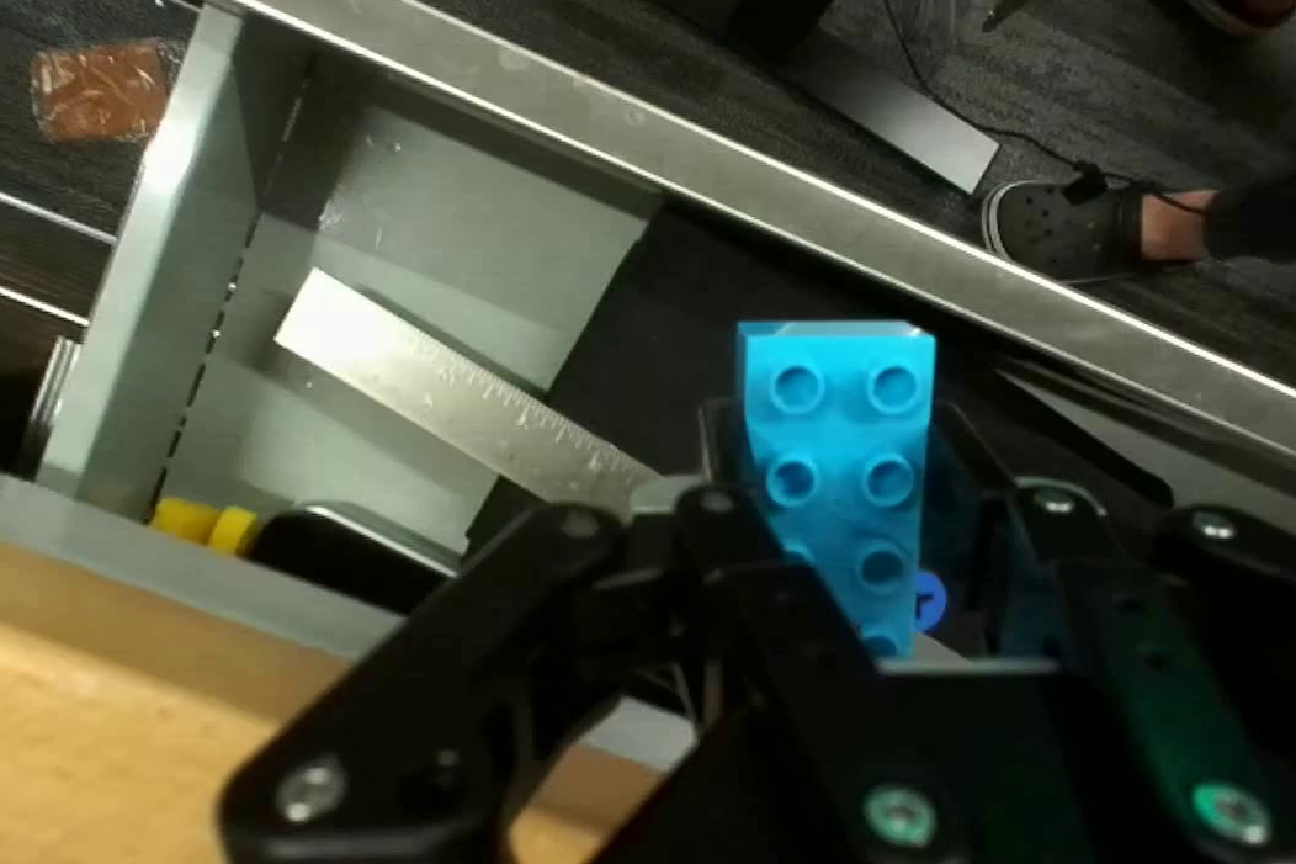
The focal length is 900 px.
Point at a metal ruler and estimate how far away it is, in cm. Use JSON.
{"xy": [343, 332], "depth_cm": 29.7}
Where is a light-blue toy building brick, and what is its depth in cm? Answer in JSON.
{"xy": [835, 375], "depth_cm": 15.4}
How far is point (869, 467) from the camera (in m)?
0.153
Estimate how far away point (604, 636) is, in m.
0.117
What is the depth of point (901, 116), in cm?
114.8
